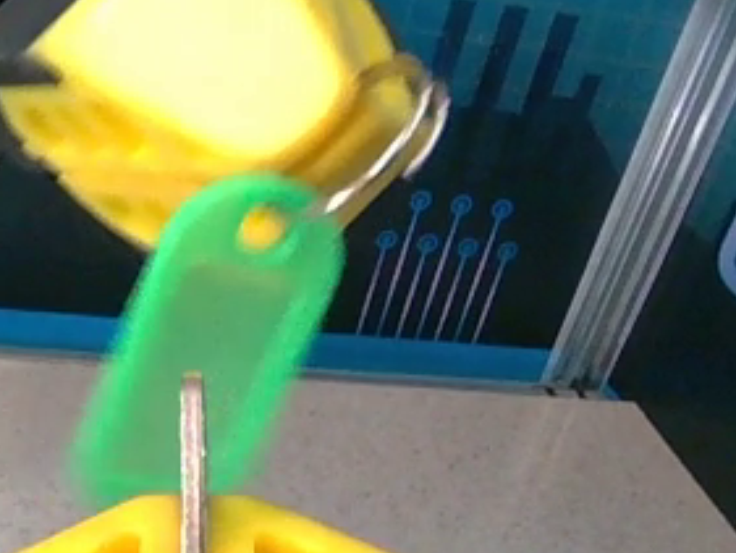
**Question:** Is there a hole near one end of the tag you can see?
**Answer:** Yes, the tag has a round hole near its upper end.

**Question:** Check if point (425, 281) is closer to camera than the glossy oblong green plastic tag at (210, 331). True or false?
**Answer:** False.

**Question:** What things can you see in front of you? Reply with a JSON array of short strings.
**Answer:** ["green key tag", "metal ring", "yellow gripper parts", "speckled grey surface", "metal frame post", "dark panel with blue graphics"]

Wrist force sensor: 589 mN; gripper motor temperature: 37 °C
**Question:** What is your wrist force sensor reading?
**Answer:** My wrist force sensor reads 589 mN.

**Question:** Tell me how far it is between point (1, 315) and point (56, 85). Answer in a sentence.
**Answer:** Point (1, 315) and point (56, 85) sit about 0.724 metres from each other.

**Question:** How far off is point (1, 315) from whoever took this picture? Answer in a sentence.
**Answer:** The estimated depth of point (1, 315) from the camera is 0.800 metres.

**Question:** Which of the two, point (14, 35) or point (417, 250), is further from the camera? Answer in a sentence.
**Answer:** For point (14, 35) versus point (417, 250), the deeper object is point (417, 250).

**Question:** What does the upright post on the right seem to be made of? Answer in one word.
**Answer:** Metal

